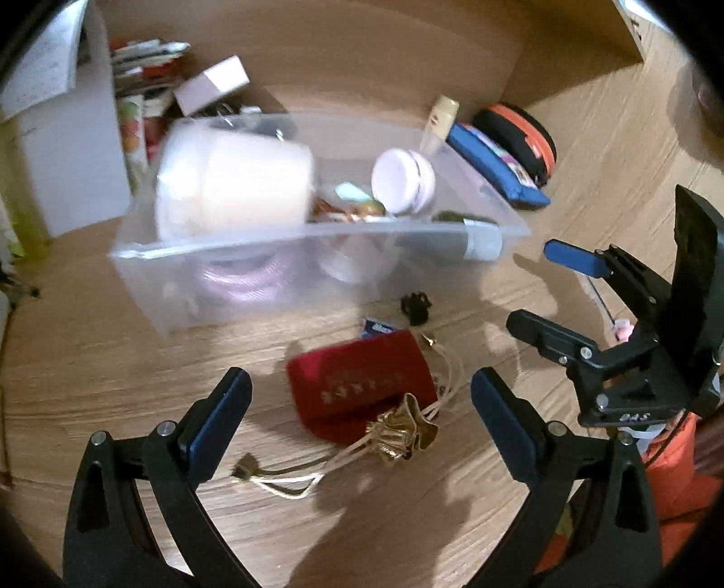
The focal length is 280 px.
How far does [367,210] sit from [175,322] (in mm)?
142

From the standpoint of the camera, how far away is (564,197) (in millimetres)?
333

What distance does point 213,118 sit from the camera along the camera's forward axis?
172 mm

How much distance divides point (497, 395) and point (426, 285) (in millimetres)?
129

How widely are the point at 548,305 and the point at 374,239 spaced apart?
228 mm

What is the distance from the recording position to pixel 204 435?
0.063 meters

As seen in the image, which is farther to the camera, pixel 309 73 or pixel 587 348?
pixel 309 73

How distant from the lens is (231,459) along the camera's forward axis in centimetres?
11.2

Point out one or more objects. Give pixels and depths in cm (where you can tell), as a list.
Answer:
- red box (362, 385): 13.6 cm
- white roll (231, 180): 9.6 cm
- black clip (416, 308): 19.0 cm
- clear plastic bin (281, 276)
- gold bow (401, 434): 12.1 cm

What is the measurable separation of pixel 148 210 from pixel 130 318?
81mm

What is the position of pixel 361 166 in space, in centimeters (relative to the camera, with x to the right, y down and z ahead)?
(0.0, -13.3, 27.3)

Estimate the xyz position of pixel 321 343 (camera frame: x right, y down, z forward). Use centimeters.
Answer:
(-2.5, 3.2, 16.8)

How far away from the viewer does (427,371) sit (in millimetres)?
150

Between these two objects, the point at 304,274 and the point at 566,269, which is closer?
the point at 304,274

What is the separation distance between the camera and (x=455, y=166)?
0.776 feet

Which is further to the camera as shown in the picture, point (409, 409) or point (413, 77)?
point (413, 77)

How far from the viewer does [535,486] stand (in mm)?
44

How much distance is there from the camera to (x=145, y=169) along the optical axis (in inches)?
6.98
